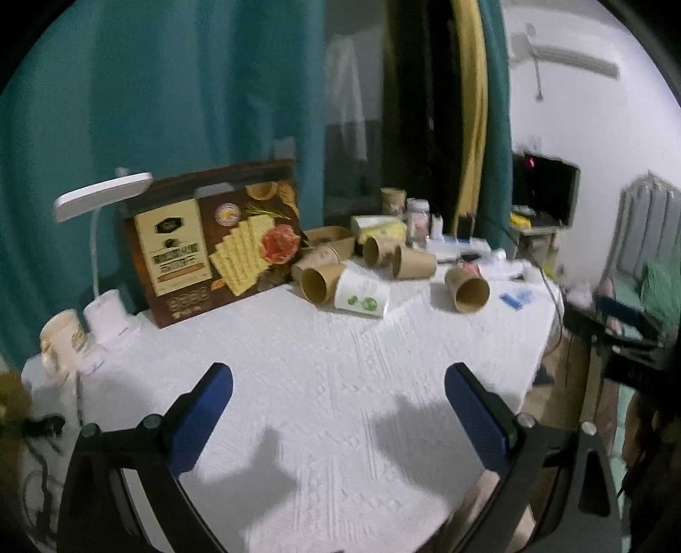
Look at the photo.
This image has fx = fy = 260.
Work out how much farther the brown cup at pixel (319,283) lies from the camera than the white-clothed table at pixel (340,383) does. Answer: 0.16 metres.
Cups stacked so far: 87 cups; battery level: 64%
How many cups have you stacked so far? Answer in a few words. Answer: 87 cups
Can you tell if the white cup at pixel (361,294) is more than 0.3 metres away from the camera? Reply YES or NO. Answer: YES.
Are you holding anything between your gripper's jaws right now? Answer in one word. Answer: No
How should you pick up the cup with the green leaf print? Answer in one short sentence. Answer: Grip it gently around its sides so that it doesn't get crushed.
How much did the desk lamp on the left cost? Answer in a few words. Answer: I can't tell its price.
